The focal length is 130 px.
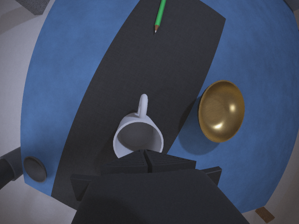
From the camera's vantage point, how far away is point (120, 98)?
0.257m

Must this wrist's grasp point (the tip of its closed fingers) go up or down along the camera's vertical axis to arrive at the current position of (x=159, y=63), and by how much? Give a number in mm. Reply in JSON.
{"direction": "up", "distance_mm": 140}

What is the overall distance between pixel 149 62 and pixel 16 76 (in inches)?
58.13

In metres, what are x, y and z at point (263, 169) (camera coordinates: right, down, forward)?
(0.443, 0.213, 0.353)

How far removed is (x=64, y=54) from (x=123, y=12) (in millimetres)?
160

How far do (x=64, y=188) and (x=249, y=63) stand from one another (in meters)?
0.607

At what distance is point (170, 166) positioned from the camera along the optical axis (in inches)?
3.11

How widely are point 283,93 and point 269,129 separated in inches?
6.24

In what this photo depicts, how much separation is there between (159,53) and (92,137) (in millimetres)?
224

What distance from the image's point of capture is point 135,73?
254 mm

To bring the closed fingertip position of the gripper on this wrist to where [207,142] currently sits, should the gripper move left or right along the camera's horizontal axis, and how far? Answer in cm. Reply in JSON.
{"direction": "right", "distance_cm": 14.5}

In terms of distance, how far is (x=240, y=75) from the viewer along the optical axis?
0.288 meters

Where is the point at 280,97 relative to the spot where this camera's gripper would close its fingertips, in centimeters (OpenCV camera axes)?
(48.7, -9.6, 19.2)

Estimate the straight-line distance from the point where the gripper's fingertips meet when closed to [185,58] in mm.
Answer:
221

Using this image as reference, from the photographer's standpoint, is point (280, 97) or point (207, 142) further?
point (280, 97)

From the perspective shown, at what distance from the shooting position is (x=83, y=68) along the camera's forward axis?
240mm

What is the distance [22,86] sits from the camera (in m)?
0.862

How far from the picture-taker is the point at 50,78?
23.1cm

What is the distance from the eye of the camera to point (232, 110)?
27.8 cm

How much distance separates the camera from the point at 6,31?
711 mm

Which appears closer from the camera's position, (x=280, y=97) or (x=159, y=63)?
(x=159, y=63)

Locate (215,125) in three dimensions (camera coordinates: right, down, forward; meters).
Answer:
(0.154, 0.030, 0.286)

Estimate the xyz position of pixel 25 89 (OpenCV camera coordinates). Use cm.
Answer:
(-29.7, -5.6, 22.2)

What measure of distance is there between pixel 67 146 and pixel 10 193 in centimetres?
232.1
